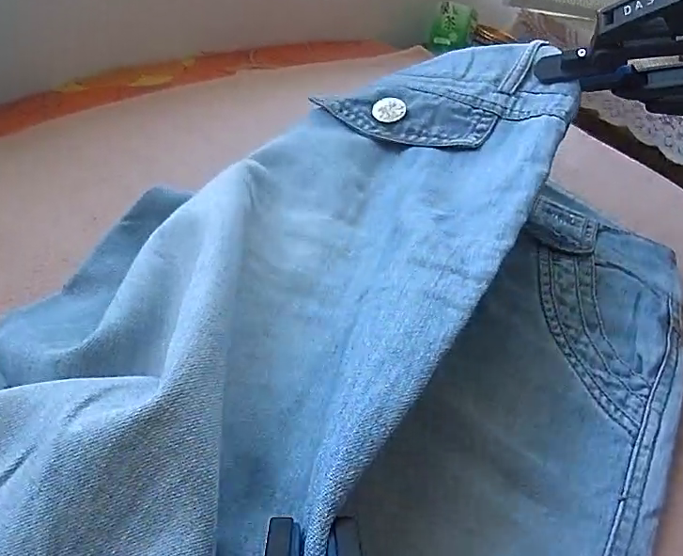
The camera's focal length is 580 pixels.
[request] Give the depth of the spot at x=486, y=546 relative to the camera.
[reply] 6.6in
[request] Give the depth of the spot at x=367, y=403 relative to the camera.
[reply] 6.0in
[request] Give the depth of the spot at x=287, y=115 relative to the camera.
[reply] 17.5in
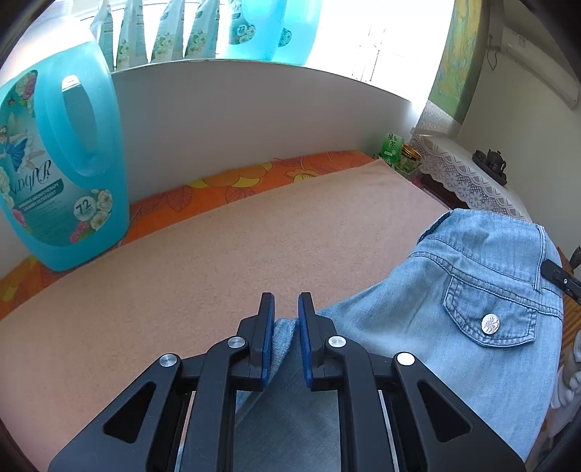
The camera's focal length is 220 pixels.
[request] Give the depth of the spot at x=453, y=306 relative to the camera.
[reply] 5.9in
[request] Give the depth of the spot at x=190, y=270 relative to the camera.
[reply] 7.9in
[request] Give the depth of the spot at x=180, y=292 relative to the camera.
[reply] 7.2in
